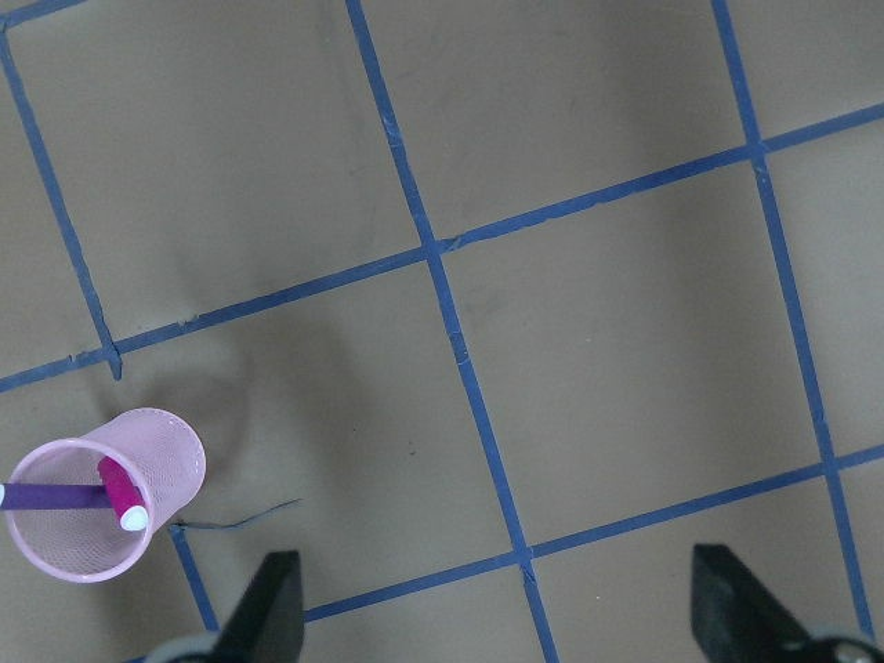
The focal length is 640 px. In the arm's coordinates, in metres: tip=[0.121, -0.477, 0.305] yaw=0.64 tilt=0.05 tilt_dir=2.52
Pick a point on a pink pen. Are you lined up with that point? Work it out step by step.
Pink pen: pixel (127, 503)
Going straight down, the gripper lands at: (469, 384)
Error right in the image: about -0.214 m
Error up in the image: about -0.059 m
Image right, in the arm's axes = (cos(yaw), sin(yaw)) = (cos(0.64), sin(0.64)) = (0.802, 0.597)
Image up, in the arm's axes = (-sin(yaw), cos(yaw)) = (-0.597, 0.802)
Move = error right * image right + error up * image up = -0.214 * (0.802, 0.597) + (-0.059) * (-0.597, 0.802) = (-0.136, -0.175) m
New position = tip + move = (0.121, -0.477) + (-0.136, -0.175) = (-0.015, -0.652) m
Distance to move = sqrt((-0.136)^2 + (-0.175)^2) = 0.222 m
Lined up (within 0.02 m)? 0.222 >= 0.02, so no
